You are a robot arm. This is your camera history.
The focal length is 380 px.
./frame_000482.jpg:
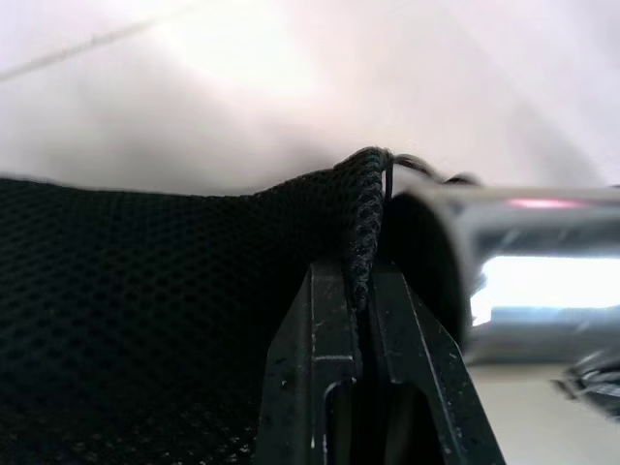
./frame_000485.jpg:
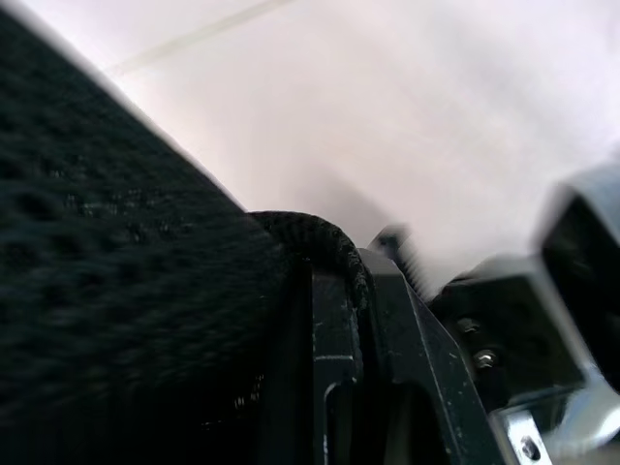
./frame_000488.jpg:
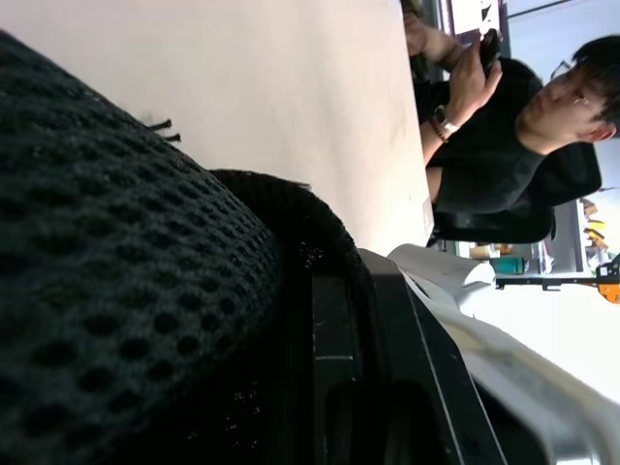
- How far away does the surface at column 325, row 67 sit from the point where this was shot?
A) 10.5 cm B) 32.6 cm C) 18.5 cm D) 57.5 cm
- B
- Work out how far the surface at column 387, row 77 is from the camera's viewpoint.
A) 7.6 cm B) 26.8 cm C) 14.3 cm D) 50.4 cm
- D
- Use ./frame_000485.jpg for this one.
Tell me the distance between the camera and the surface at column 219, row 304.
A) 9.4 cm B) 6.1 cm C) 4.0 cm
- B
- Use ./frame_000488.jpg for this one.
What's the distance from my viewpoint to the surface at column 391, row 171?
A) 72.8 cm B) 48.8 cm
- B
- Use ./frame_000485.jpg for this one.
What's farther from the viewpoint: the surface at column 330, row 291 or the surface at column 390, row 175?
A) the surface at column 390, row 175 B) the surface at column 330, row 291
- A
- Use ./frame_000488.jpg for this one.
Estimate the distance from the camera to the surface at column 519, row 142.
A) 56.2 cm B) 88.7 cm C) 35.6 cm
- B
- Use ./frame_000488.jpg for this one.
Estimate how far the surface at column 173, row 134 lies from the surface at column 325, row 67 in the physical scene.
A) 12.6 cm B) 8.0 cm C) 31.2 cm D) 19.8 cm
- D
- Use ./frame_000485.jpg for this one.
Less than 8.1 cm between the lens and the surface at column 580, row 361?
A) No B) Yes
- A
